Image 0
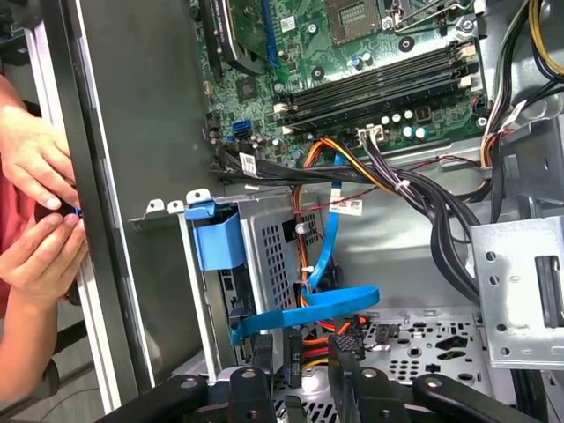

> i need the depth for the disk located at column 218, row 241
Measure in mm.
approx. 202 millimetres
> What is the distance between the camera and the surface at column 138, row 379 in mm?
approx. 223 millimetres
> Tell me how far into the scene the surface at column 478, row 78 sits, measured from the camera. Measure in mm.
approx. 258 millimetres
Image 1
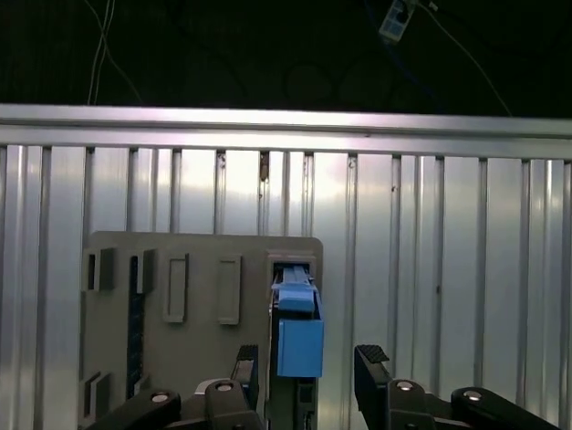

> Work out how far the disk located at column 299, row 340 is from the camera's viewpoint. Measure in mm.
approx. 166 millimetres
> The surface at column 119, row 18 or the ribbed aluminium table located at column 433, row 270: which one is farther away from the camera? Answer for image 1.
the surface at column 119, row 18
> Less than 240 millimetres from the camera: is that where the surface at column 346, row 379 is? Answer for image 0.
yes
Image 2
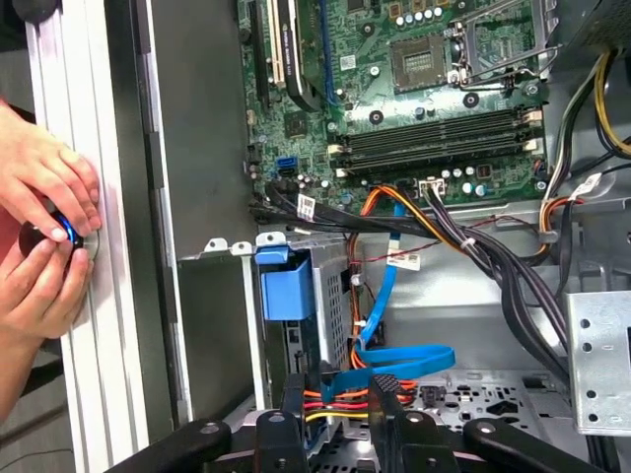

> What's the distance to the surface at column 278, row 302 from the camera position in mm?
approx. 212 millimetres
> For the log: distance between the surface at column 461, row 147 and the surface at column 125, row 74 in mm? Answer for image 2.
approx. 239 millimetres
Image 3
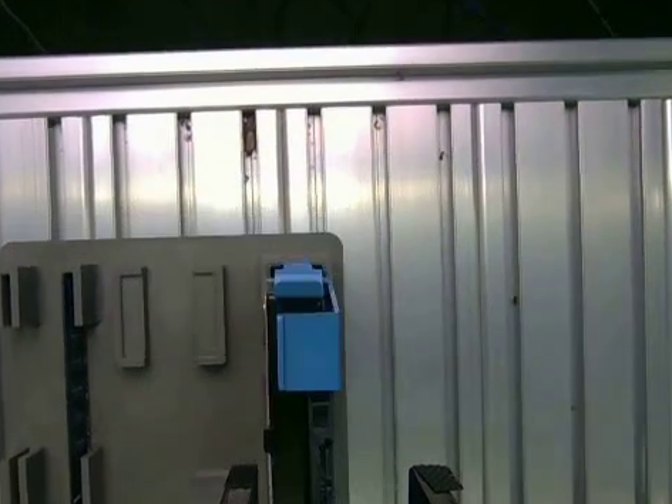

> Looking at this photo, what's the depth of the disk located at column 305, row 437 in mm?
approx. 192 millimetres
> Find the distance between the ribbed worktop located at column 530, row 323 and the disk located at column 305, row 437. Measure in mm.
approx. 215 millimetres
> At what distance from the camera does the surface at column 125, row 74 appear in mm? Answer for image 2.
approx. 217 millimetres
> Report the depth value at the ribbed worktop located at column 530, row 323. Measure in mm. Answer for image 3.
approx. 360 millimetres
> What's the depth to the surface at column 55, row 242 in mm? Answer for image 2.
approx. 410 millimetres
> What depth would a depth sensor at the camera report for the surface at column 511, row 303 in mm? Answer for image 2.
approx. 218 millimetres
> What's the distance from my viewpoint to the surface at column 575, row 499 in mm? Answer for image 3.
approx. 361 millimetres
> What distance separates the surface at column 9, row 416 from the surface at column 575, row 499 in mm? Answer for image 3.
approx. 357 millimetres
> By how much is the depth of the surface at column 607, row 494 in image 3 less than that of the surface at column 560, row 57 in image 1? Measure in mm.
829 millimetres
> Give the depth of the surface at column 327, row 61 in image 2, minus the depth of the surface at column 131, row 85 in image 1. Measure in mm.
-840 millimetres
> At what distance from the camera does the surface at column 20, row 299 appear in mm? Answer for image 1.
approx. 325 millimetres
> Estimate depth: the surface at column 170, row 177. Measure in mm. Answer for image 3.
approx. 344 millimetres
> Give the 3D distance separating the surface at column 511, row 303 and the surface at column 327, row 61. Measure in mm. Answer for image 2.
approx. 241 millimetres
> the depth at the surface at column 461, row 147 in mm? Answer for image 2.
approx. 305 millimetres
